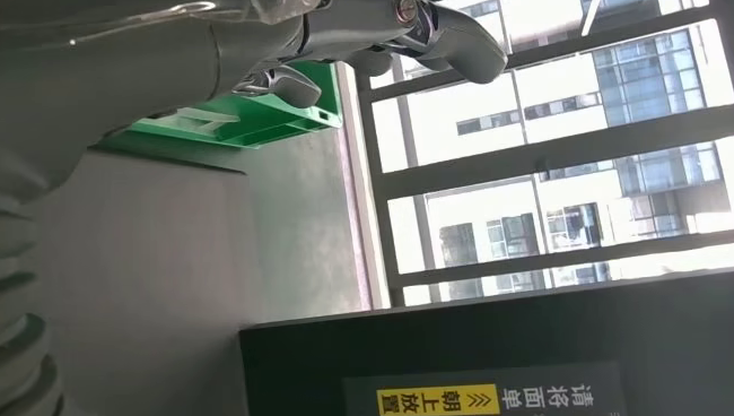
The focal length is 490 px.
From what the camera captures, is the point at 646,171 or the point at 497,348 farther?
the point at 646,171

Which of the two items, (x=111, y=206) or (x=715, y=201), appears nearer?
(x=111, y=206)

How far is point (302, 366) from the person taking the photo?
1.275ft

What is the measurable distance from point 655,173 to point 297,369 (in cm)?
204.1

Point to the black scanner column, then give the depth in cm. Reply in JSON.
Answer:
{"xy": [530, 369], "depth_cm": 32.4}

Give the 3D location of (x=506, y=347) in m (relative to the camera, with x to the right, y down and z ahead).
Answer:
(0.095, 0.095, 0.331)

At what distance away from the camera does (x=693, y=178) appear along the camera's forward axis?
6.297ft

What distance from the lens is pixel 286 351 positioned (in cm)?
39.5

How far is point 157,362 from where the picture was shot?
32.6 cm

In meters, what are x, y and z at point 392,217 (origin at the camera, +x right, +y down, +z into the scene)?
(0.127, 0.046, 2.423)

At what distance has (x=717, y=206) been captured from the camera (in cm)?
188.2

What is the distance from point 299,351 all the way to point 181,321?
0.093 metres

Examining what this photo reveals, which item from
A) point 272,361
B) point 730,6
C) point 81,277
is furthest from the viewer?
point 730,6

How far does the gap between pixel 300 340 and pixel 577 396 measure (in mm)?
204

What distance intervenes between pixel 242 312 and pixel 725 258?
208.9cm

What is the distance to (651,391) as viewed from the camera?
296mm

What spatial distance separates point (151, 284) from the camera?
13.23 inches

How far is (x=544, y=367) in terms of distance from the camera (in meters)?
0.320
